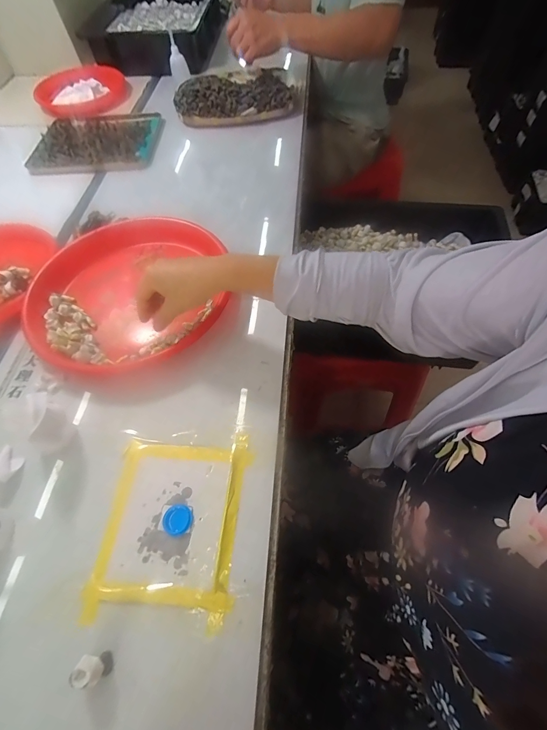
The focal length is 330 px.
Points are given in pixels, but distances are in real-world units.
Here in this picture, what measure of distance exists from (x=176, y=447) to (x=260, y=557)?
0.153 m

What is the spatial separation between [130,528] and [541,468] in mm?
365

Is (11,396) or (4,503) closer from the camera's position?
(4,503)

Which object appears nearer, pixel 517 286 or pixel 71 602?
pixel 517 286

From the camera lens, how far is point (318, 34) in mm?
819

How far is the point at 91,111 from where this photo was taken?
0.866 m

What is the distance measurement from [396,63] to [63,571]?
2.068 m

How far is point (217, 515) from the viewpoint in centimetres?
35.0

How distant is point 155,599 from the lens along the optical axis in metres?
0.314

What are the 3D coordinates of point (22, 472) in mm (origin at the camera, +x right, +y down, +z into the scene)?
(-287, 125, 392)

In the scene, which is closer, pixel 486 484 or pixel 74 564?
pixel 486 484

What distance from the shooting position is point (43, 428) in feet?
1.209

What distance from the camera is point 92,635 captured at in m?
0.306

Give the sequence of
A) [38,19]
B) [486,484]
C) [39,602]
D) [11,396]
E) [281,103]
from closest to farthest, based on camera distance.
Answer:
[486,484]
[39,602]
[11,396]
[281,103]
[38,19]

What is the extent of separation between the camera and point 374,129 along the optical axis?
1066 mm

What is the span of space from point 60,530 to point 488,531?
40.1 centimetres

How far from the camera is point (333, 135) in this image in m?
1.011

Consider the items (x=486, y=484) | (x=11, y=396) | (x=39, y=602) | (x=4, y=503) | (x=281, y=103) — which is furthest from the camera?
(x=281, y=103)

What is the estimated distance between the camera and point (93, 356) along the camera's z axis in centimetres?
45.8

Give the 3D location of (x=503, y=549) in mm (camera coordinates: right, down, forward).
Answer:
(144, 116, 201)

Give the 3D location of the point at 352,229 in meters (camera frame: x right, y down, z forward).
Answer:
(0.181, -0.308, 0.764)

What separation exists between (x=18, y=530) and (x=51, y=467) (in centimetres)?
6.8

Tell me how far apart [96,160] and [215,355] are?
24.32 inches
